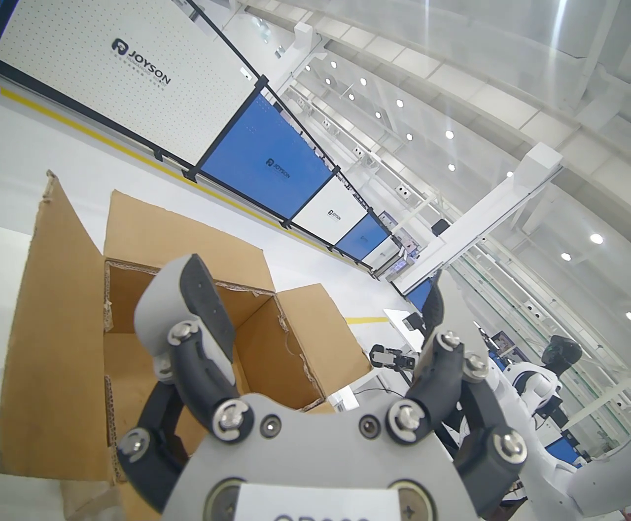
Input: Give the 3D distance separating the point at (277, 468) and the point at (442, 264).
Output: 7.59 m.
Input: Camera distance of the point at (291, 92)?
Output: 7.79 m.
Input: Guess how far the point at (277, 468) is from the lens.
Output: 0.06 m.
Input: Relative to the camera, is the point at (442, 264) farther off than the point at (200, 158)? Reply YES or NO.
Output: YES.
